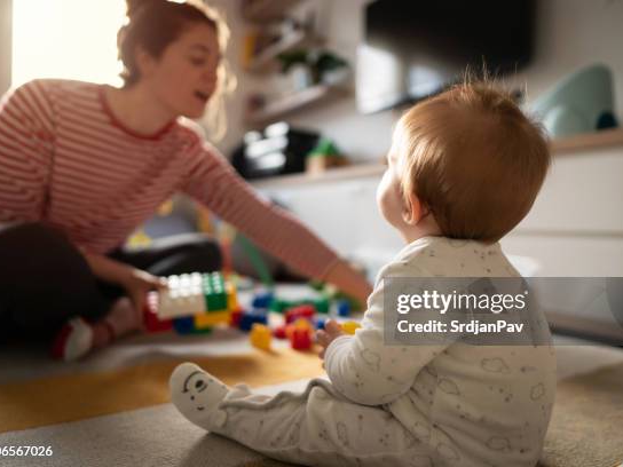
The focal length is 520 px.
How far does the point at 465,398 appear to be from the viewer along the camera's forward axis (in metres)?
0.44

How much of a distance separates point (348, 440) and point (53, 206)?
0.72m

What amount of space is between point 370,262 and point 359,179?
29cm

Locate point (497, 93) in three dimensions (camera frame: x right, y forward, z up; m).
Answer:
(0.17, 0.49, 0.13)

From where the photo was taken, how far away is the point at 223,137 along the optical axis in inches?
114

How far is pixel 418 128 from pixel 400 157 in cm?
3

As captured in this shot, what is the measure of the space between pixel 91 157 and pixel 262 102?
206 cm

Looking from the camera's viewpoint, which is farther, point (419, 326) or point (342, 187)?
point (342, 187)

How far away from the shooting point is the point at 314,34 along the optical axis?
237 cm

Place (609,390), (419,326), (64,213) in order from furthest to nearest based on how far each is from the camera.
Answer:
1. (64,213)
2. (609,390)
3. (419,326)

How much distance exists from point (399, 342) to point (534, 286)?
20 centimetres

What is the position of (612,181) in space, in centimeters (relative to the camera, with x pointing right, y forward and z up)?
(62, 106, 11)

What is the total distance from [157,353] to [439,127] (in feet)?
2.19

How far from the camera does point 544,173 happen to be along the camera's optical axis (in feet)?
1.56

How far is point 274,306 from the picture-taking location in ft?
4.48

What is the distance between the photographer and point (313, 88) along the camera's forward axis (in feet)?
7.63

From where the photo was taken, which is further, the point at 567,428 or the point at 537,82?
the point at 537,82

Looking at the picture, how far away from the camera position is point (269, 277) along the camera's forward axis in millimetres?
1789

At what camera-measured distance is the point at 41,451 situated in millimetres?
516

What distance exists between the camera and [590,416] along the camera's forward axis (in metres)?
0.65

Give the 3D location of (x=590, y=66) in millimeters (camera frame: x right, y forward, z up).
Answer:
(661, 1225, 395)

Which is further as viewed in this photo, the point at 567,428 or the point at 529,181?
the point at 567,428

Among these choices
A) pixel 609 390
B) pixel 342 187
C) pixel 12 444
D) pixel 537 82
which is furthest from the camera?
pixel 342 187
